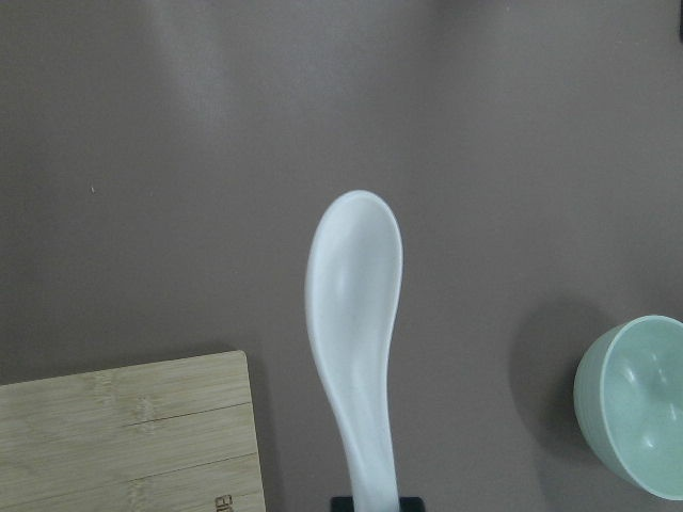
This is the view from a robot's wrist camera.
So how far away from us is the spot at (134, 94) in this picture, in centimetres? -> ~35.4 centimetres.
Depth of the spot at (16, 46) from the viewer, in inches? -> ~13.2 inches.
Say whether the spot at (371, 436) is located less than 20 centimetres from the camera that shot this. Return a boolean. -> True
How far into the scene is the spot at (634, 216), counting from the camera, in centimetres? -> ~48.6 centimetres.
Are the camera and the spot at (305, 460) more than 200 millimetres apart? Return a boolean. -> True
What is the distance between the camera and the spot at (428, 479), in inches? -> ~14.1 inches.
